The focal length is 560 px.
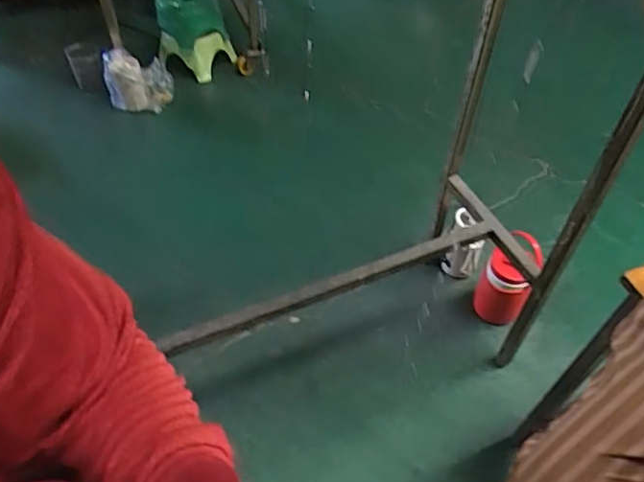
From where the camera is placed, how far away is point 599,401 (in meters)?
0.682

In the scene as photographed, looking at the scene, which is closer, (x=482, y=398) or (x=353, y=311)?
(x=482, y=398)

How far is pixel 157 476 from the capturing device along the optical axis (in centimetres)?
30.6

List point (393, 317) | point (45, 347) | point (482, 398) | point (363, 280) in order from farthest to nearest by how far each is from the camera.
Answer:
point (393, 317) > point (482, 398) > point (363, 280) > point (45, 347)

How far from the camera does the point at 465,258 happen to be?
1.506m

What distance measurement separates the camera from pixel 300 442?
1265 mm

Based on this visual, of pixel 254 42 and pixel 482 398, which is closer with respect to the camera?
pixel 482 398

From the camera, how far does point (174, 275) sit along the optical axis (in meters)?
1.964

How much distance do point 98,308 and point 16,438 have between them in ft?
0.256

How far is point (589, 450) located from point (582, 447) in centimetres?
1.6

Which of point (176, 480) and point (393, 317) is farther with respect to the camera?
point (393, 317)

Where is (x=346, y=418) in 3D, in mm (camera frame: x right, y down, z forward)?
(59, 409, 1284)

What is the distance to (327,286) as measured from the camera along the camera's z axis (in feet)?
3.569

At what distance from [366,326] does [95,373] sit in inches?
48.57

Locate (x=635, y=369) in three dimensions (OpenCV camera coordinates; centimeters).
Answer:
(38.7, 15.9, 65.5)

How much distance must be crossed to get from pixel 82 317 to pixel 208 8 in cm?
154.2

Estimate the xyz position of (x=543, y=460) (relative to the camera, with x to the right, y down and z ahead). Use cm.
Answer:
(29.5, 29.3, 71.8)

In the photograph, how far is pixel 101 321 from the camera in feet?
1.128

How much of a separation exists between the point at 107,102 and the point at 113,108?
0.024 meters

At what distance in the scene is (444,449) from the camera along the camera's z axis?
1.234 metres

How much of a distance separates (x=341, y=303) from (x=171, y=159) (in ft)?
2.369

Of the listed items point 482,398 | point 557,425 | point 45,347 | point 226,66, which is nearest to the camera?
point 45,347

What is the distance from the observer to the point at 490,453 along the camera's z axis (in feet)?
3.989
